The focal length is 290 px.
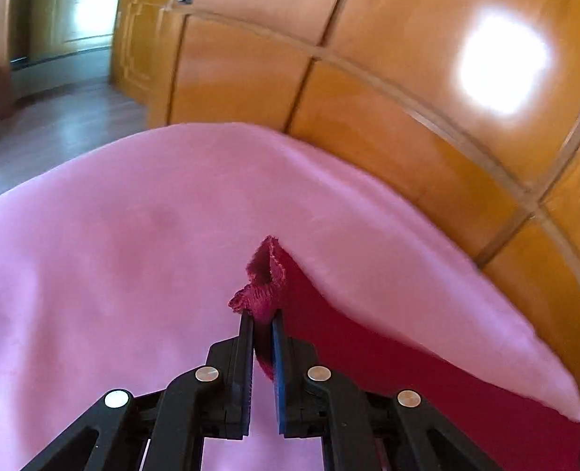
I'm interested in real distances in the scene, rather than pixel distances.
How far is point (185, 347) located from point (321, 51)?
1.580 ft

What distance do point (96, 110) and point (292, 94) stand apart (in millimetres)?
1651

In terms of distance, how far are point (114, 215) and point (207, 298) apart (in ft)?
0.356

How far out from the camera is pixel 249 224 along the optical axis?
253 millimetres

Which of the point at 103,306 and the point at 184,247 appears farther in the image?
the point at 184,247

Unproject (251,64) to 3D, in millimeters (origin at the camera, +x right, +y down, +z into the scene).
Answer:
(-70, -350, 513)

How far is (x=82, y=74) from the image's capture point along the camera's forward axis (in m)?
1.678

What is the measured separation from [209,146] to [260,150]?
6.4 centimetres

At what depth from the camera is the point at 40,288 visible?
14.5 centimetres

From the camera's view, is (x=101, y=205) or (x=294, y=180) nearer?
(x=101, y=205)

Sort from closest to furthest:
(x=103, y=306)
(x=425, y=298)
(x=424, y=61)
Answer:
(x=103, y=306) < (x=425, y=298) < (x=424, y=61)

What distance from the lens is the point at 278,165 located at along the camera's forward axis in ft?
1.092

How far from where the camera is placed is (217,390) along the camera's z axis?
0.071 metres

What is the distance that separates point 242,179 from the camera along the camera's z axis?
11.55 inches

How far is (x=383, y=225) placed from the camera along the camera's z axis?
12.70 inches

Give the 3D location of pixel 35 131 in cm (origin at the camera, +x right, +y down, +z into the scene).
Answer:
(-148.9, -65.2, 114.2)

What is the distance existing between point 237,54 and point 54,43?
7.390 ft

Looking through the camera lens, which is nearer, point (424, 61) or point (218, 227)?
point (218, 227)

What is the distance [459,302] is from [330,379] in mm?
275

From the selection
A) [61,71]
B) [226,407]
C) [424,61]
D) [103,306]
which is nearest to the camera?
[226,407]

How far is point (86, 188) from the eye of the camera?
21.6cm

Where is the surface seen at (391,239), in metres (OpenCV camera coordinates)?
(0.113, 0.004, 0.310)

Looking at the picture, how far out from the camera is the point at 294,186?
31.5 centimetres
